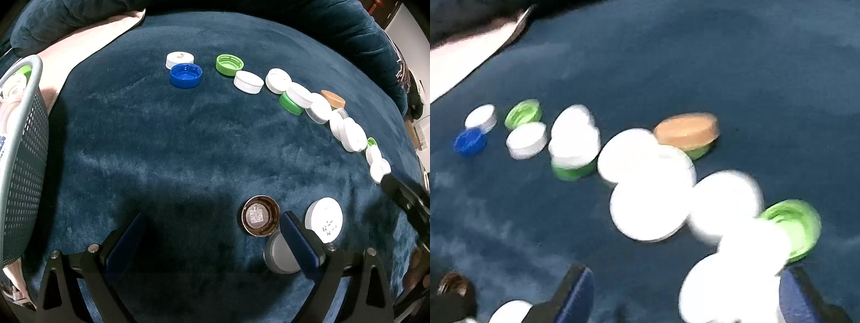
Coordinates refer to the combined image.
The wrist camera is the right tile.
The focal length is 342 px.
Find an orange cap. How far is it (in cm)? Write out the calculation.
Position in the image: (687, 130)
Edges: (654, 136), (718, 128)
Span in the image = √((718 - 654)² + (136 - 128)²) = 64 px
Physical span ≈ 3.9 cm
Depth = focal length × physical span / span in the image = 342 × 3.9 / 64 = 20.8 cm
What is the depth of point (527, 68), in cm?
35.6
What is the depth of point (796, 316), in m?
0.099
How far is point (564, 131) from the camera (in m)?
0.232
